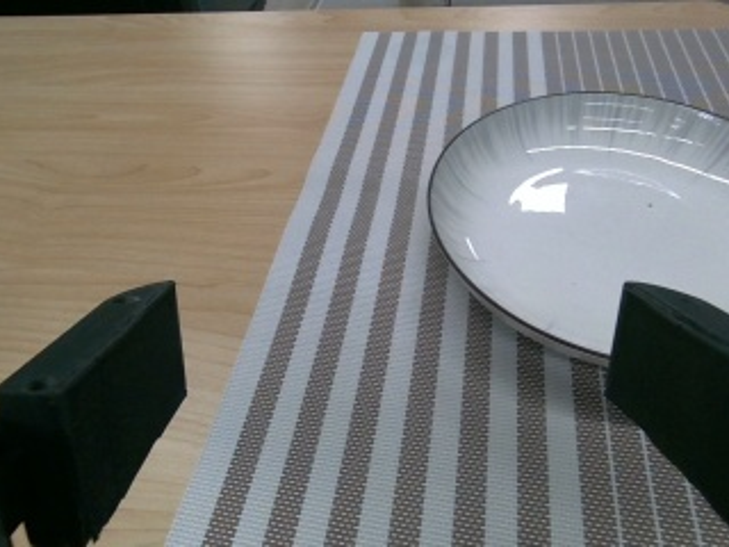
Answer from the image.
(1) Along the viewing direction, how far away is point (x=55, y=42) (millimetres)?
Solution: 501mm.
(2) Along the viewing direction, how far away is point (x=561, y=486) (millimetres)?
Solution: 188mm.
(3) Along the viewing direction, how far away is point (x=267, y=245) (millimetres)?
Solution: 284mm.
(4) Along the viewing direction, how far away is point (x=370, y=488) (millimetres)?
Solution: 193mm.
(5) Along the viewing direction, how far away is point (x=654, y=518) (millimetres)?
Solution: 178mm.
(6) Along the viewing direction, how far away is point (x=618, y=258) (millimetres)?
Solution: 248mm.
